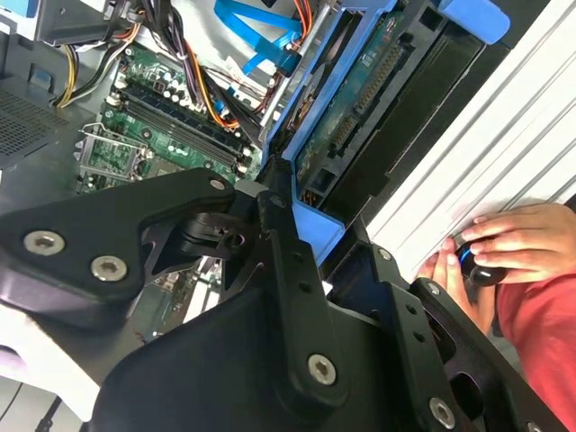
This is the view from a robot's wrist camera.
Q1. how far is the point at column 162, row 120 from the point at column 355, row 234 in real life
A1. ~0.313 m

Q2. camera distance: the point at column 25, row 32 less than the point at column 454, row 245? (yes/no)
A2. yes

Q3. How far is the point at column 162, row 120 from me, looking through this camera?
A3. ~0.382 m

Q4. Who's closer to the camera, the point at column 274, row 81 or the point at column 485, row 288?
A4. the point at column 274, row 81

